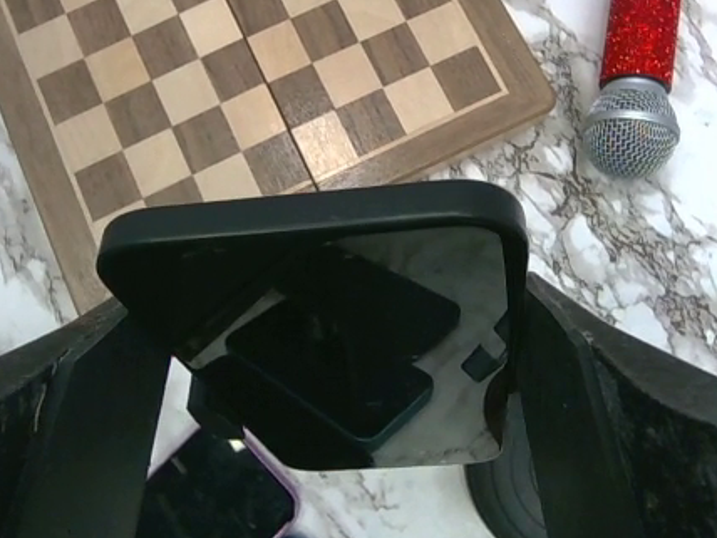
**Question:** Which direction, left or right, would you tug the phone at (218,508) to get it nearer the middle of the image?
**Answer:** right

**Question:** Does the phone come after or before the image centre in a right-to-left scan?
**Answer:** after

